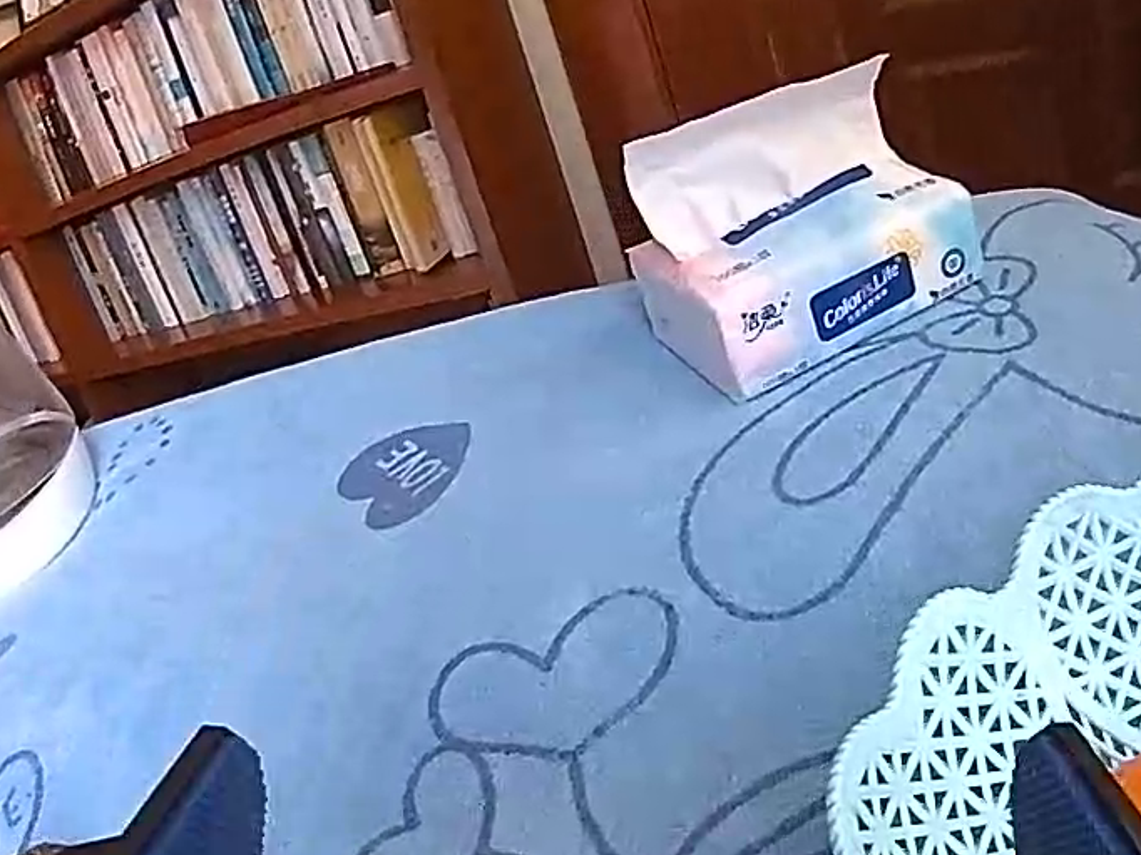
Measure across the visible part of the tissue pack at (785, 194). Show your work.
Real span ≈ 10.8 cm
Edge pixels: (750, 101), (843, 350)
Span in the image = √((843 - 750)² + (350 - 101)²) = 266 px
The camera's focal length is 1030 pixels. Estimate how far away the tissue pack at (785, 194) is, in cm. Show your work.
Depth = focal length × real span / span in the image = 1030 × 10.8 / 266 = 41.8 cm
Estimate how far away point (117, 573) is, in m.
0.429
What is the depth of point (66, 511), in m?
0.482
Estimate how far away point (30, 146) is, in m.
1.386
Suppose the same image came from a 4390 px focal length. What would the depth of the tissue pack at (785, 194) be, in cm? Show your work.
Depth = focal length × real span / span in the image = 4390 × 10.8 / 266 = 178.2 cm
